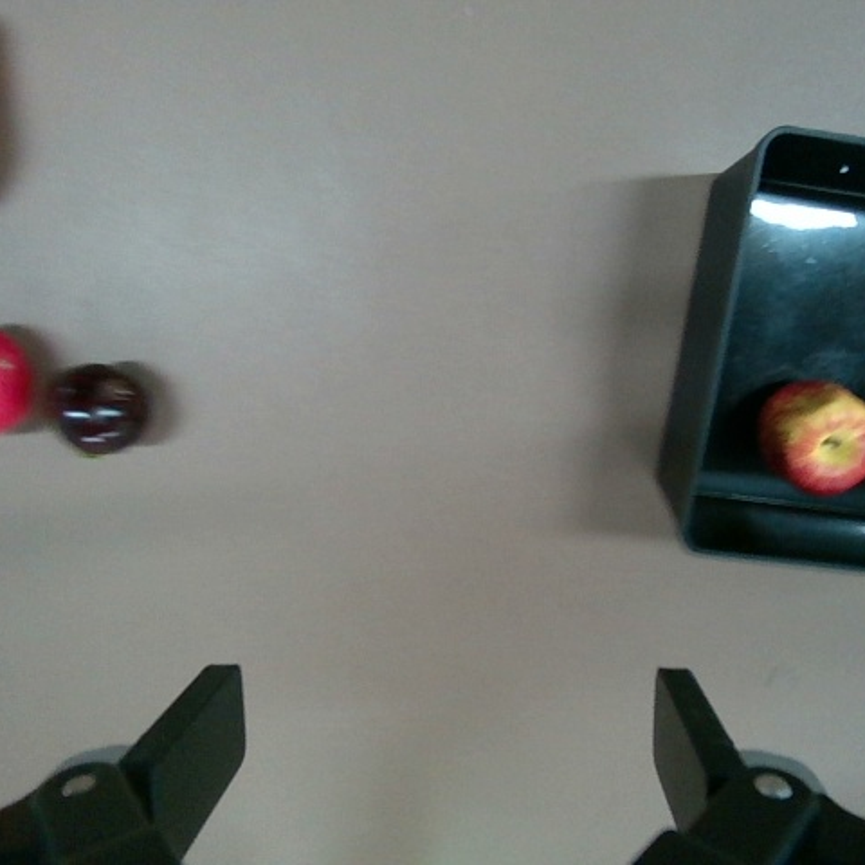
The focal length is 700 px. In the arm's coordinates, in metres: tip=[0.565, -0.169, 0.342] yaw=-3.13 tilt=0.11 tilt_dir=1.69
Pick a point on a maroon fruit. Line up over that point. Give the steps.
Maroon fruit: at (100, 408)
Spot straight below the gripper: (471, 431)
Gap right in the image ≈ -0.236 m
Gap up in the image ≈ 0.031 m
Image right, in the arm's axes = (cos(yaw), sin(yaw)) = (cos(-3.13), sin(-3.13)) = (-1.000, -0.012)
Image up, in the arm's axes = (-sin(yaw), cos(yaw)) = (0.012, -1.000)
Move = gap right × image right + gap up × image up = -0.236 × (-1.000, -0.012) + 0.031 × (0.012, -1.000) = (0.236, -0.028) m
New position = tip + move = (0.565, -0.169) + (0.236, -0.028) = (0.801, -0.197) m
Length of the move = √(0.236² + (-0.028)²) = 0.238 m
Lined up before moving (within 0.02 m)? 0.238 ≥ 0.02, so no
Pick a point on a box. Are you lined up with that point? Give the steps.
Box: at (703, 361)
Spot straight below the gripper: (471, 431)
Gap right in the image ≈ 0.141 m
Gap up in the image ≈ 0.054 m
Image right, in the arm's axes = (cos(yaw), sin(yaw)) = (cos(-3.13), sin(-3.13)) = (-1.000, -0.012)
Image up, in the arm's axes = (-sin(yaw), cos(yaw)) = (0.012, -1.000)
Move = gap right × image right + gap up × image up = 0.141 × (-1.000, -0.012) + 0.054 × (0.012, -1.000) = (-0.140, -0.056) m
New position = tip + move = (0.565, -0.169) + (-0.140, -0.056) = (0.425, -0.225) m
Length of the move = √((-0.140)² + (-0.056)²) = 0.151 m
Lined up (within 0.02 m)? 0.151 ≥ 0.02, so no
